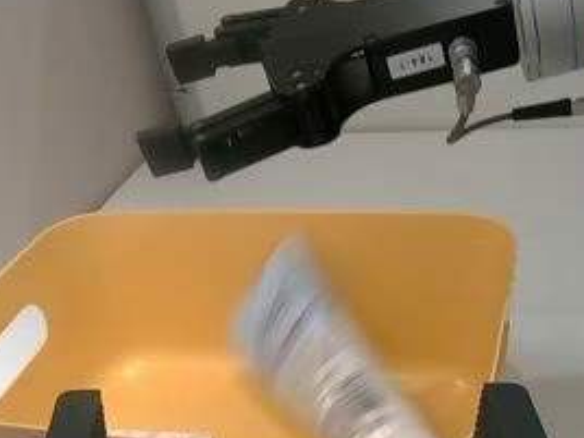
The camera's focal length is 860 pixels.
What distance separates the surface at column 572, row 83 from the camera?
Close to 86.4 centimetres.

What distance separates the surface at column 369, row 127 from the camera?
Close to 96.1 centimetres.

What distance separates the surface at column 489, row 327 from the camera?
Close to 50.3 centimetres.

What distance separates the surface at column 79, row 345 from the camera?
Close to 58.0 centimetres.

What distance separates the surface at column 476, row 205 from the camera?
Close to 77.1 centimetres.

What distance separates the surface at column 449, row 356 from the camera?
Close to 53.8 centimetres.

